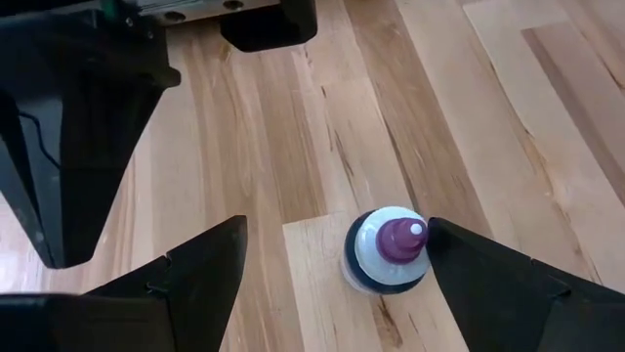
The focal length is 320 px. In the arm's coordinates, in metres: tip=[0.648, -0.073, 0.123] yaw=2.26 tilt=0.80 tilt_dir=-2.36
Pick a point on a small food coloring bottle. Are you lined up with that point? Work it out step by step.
Small food coloring bottle: pixel (388, 251)
Going straight down, the gripper lands at: (345, 277)
Gap right in the image ≈ 0.014 m
Gap up in the image ≈ -0.006 m (as if seen from straight overhead; perspective puts the point's pixel above the landing spot)
Image right, in the arm's axes = (cos(yaw), sin(yaw)) = (cos(2.26), sin(2.26)) = (-0.636, 0.772)
Image up, in the arm's axes = (-sin(yaw), cos(yaw)) = (-0.772, -0.636)
Move = gap right × image right + gap up × image up = 0.014 × (-0.636, 0.772) + (-0.006) × (-0.772, -0.636) = (-0.004, 0.015) m
New position = tip + move = (0.648, -0.073) + (-0.004, 0.015) = (0.644, -0.058) m
Distance to move = √((-0.004)² + 0.015²) = 0.016 m
Lined up (within 0.02 m)? 0.016 < 0.02, so yes
